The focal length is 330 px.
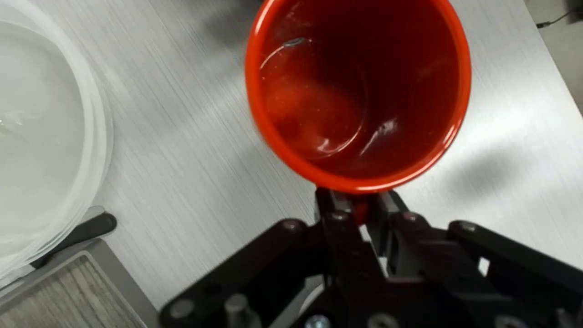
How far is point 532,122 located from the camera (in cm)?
37.2

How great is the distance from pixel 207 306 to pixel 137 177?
0.31 m

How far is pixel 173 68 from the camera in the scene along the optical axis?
0.35 m

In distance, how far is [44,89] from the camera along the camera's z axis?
13.30 inches

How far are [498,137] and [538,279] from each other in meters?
0.32

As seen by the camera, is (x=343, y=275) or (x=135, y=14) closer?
(x=343, y=275)

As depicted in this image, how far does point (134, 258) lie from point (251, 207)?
0.456 ft

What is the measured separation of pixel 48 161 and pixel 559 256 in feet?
1.90

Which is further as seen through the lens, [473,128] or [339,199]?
[473,128]

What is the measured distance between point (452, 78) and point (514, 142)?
30.0 cm

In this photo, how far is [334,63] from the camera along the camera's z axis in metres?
0.21

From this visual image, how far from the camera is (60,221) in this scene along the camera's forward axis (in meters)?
0.29

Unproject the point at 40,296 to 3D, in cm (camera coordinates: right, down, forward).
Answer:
(-27.2, 14.1, 36.0)

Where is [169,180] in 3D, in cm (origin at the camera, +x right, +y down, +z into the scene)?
(-13.2, 1.6, 36.0)

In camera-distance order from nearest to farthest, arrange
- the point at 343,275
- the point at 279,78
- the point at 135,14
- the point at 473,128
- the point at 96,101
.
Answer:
the point at 343,275 < the point at 279,78 < the point at 96,101 < the point at 135,14 < the point at 473,128

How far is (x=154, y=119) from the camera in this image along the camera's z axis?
1.156 ft

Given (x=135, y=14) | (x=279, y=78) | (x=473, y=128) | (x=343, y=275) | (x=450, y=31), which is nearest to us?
(x=343, y=275)

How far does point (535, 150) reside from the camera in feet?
1.23

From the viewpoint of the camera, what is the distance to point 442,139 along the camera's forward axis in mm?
133

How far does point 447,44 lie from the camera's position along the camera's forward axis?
13.5 centimetres

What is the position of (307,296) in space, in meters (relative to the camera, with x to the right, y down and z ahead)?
(0.016, 0.146, 0.373)

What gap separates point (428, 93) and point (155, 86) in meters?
0.29

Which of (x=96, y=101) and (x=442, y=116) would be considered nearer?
(x=442, y=116)
